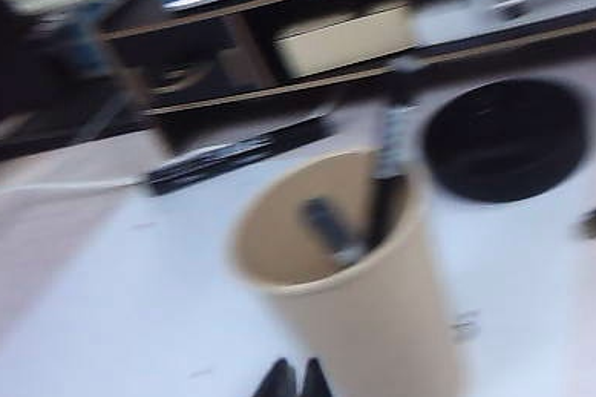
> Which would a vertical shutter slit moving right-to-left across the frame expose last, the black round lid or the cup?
The cup.
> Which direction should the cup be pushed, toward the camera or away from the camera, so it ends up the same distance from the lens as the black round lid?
Away from the camera.
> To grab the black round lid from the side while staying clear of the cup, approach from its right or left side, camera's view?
Right.
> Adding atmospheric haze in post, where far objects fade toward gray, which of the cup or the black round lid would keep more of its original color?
The cup.
